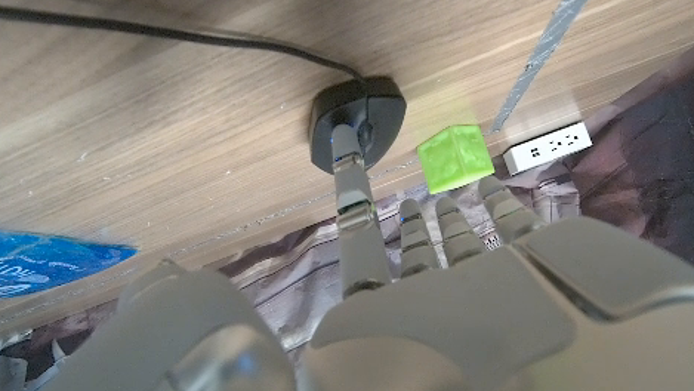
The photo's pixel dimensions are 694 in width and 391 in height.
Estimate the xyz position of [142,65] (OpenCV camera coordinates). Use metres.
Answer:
(-0.072, -0.043, 0.126)

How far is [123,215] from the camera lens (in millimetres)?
287

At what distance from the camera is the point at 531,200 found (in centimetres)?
63.2

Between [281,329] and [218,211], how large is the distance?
475 millimetres

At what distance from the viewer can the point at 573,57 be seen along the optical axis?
240 mm

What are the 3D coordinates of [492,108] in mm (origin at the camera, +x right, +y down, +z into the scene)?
(145, -79, 311)

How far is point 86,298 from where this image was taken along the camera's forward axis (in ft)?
2.328

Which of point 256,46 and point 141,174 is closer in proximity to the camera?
point 256,46

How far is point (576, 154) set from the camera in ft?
2.066

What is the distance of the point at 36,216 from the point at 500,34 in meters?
0.303

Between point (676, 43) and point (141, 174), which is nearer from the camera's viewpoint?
point (141, 174)

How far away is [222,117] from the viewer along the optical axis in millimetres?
178

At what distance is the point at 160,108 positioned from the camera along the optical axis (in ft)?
0.510

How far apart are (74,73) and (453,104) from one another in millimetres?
231

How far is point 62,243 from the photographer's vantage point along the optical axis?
29.2 centimetres

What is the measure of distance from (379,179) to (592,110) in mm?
374

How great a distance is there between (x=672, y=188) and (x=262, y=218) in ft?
2.424

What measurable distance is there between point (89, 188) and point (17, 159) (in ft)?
0.176

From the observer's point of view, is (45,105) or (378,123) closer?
(45,105)

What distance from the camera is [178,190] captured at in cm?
26.6

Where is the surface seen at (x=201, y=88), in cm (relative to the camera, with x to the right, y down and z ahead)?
(-6.1, -4.2, 14.8)

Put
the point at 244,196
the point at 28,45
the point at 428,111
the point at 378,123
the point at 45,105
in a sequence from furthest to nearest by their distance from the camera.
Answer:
the point at 244,196, the point at 428,111, the point at 378,123, the point at 45,105, the point at 28,45

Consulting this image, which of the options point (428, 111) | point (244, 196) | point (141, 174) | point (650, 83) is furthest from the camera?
point (650, 83)
